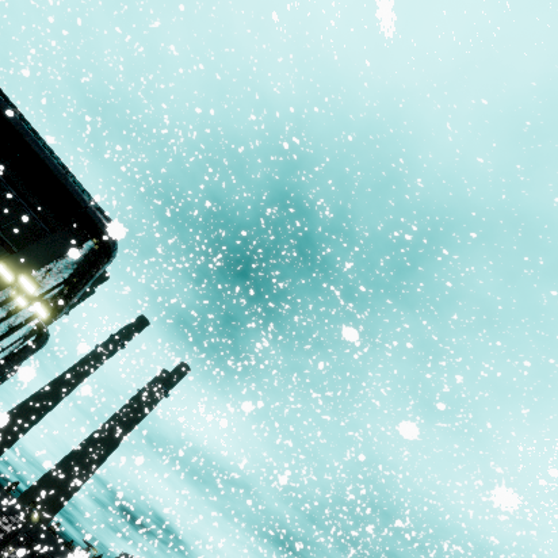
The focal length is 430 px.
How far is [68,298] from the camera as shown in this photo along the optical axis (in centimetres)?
2479

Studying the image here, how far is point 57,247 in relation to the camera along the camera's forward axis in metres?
19.2

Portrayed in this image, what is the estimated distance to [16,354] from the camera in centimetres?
3572

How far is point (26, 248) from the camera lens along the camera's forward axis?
18.5 m

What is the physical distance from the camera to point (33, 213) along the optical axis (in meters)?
19.3

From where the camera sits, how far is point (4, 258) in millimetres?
18069

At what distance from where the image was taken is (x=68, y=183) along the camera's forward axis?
19.2 metres

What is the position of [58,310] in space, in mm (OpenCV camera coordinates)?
(-12898, 1975, 26685)

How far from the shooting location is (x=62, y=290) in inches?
967

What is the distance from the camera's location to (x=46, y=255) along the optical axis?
18.8m

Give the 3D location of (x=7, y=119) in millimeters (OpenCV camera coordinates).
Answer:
(-10858, -6370, 18629)
